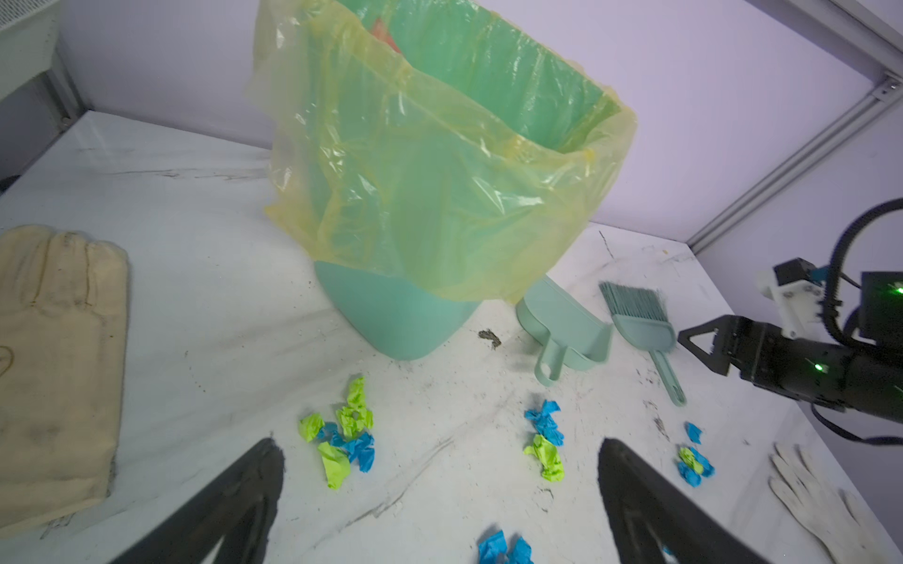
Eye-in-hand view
[request] Seen in this image, does the gripper lie right or left of the blue scrap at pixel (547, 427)?
[reply] left
[request] Using the wrist camera's axes, express the position of the glove at pixel (76, 330) relative to the blue scrap at pixel (547, 427) as left/right, up/down and forward/back distances. Round it.
[reply] left 43 centimeters, up 11 centimeters, back 8 centimeters
